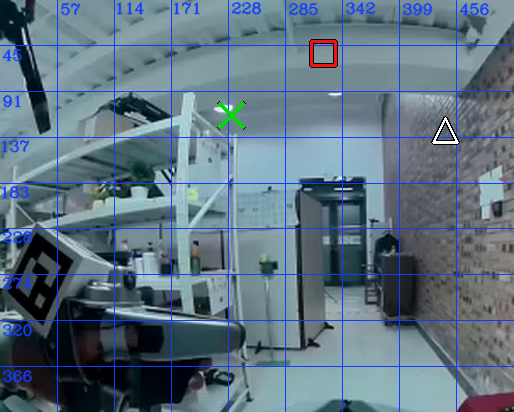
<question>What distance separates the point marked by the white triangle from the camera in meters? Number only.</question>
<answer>2.09</answer>
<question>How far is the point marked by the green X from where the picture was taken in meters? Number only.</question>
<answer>6.38</answer>
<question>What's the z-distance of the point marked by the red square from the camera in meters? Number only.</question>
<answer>1.92</answer>
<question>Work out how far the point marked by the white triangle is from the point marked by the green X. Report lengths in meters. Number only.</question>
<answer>5.06</answer>
